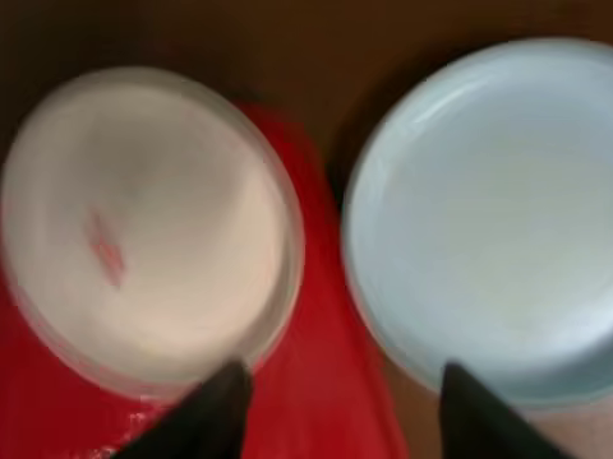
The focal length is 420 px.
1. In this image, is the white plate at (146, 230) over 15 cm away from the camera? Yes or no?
Yes.
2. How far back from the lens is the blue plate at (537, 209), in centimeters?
The blue plate at (537, 209) lies at roughly 21.7 cm from the camera.
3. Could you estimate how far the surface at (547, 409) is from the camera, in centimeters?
The scene depth at the surface at (547, 409) is 22.3 cm.
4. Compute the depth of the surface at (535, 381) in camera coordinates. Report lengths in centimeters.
The surface at (535, 381) sits 22.6 cm from the camera.
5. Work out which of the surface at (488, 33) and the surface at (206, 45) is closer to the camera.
Of the two, the surface at (488, 33) and the surface at (206, 45), the one nearest the camera is the surface at (488, 33).
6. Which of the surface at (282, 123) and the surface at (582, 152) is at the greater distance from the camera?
Between the surface at (282, 123) and the surface at (582, 152), the object deeper in the scene is the surface at (282, 123).
